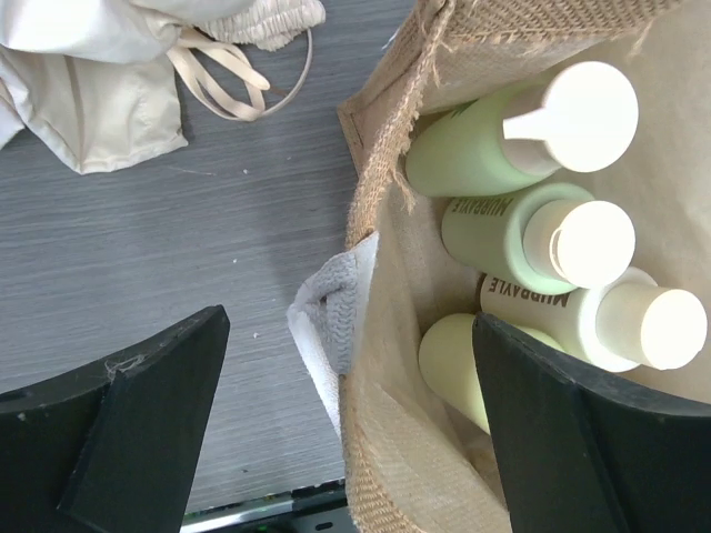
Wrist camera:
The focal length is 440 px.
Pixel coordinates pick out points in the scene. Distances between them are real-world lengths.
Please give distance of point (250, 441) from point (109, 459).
roughly 333 millimeters
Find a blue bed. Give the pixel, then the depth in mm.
I don't see any blue bed in this image.
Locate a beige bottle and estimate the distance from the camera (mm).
(567, 317), 267 millimeters
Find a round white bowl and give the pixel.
I don't see a round white bowl.
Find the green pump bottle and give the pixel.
(478, 156)
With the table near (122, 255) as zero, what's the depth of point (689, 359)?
roughly -108 millimeters
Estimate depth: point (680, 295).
roughly 234 millimeters
